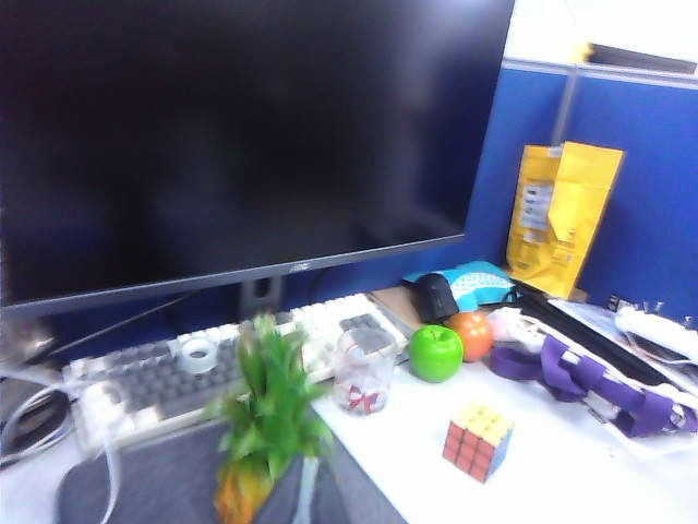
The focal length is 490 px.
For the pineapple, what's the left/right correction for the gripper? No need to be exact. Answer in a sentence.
To be in line with the pineapple, the fingertips should slide 0.05 m left.
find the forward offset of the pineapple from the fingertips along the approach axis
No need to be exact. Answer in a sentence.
In the pointing direction, the distance still to close between the jaws and the pineapple is 0.20 m.
